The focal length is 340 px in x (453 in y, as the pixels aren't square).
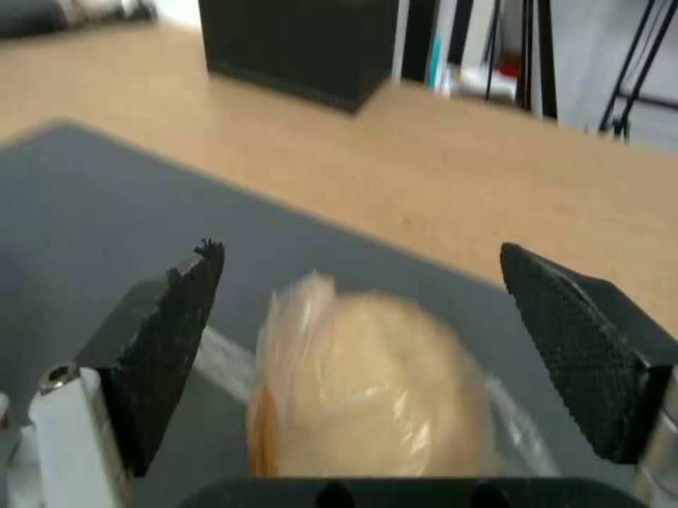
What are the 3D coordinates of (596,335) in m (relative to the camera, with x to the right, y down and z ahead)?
(0.062, 0.015, 0.082)

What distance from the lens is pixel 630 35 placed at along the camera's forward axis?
6.352ft

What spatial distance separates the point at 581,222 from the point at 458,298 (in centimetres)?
13.1

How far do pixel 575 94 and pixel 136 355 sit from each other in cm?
270.2

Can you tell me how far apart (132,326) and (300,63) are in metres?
0.33

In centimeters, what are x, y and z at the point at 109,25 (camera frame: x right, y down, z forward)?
(-35.5, -26.0, 52.6)

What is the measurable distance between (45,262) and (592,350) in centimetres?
25.8

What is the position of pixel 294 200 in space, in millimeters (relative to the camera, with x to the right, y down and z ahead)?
(-34, -28, 254)

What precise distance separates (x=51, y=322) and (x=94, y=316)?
0.02 metres

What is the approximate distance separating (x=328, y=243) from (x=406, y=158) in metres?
0.12

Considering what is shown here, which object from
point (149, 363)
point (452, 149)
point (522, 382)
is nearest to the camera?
point (149, 363)

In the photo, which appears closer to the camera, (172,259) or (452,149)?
(172,259)

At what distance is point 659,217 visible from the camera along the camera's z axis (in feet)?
0.86

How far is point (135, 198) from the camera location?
241mm

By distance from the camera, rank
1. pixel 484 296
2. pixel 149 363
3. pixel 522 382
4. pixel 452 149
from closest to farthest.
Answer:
pixel 149 363 → pixel 522 382 → pixel 484 296 → pixel 452 149

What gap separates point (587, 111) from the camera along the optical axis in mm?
2171

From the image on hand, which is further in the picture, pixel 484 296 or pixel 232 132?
pixel 232 132

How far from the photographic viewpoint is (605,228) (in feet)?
0.82

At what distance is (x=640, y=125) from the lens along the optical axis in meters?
2.06

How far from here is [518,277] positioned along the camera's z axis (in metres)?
0.12

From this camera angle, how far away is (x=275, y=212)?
0.786 ft

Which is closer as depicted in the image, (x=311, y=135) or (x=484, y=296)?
(x=484, y=296)

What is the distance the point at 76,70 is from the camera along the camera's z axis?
401 millimetres
